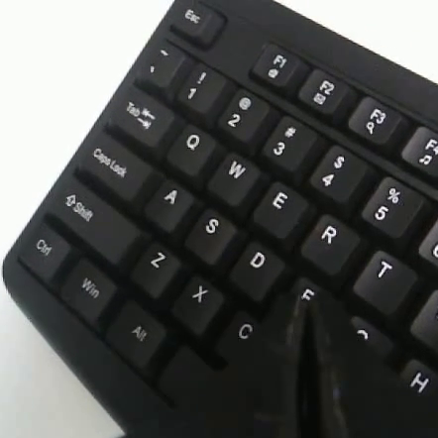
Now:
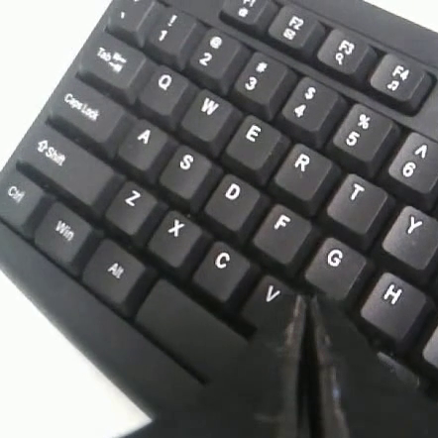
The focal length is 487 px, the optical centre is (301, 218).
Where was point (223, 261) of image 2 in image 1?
[245, 332]
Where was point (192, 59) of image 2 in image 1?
[221, 120]
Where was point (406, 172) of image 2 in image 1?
[437, 253]
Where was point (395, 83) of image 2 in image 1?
[428, 157]
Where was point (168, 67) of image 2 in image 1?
[197, 127]
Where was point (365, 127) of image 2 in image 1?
[394, 201]
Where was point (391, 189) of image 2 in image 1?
[420, 269]
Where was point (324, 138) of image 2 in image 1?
[352, 210]
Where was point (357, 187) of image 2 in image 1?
[385, 265]
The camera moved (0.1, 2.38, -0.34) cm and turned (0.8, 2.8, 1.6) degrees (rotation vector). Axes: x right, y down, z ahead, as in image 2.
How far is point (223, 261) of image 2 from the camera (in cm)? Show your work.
Match in image 1: (245, 332)
Lens distortion: small
Without the rotation = (245, 332) rotated by (-0.8, -2.8, -1.6) degrees = (224, 342)
Parallax in y = 342 − 261 = 81 px
Pixels from centre = 342 − 218 = 124 px
Depth = (focal length × move down − pixels from centre × move ahead) ÷ parallax = (487 × 2.38 − 124 × (-0.34)) ÷ 81 = (1159.06 − (-42.16)) ÷ 81 = 1201.22 ÷ 81 = 14.8 cm
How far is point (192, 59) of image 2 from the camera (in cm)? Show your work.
Match in image 1: (221, 120)
Lens distortion: small
Without the rotation = (221, 120) rotated by (-0.8, -2.8, -1.6) degrees = (194, 129)
Parallax in y = 129 − 59 = 70 px
Pixels from centre = 129 − 218 = -89 px
Depth = (focal length × move down − pixels from centre × move ahead) ÷ parallax = (487 × 2.38 − (-89) × (-0.34)) ÷ 70 = (1159.06 − 30.26) ÷ 70 = 1128.8 ÷ 70 = 16.1 cm
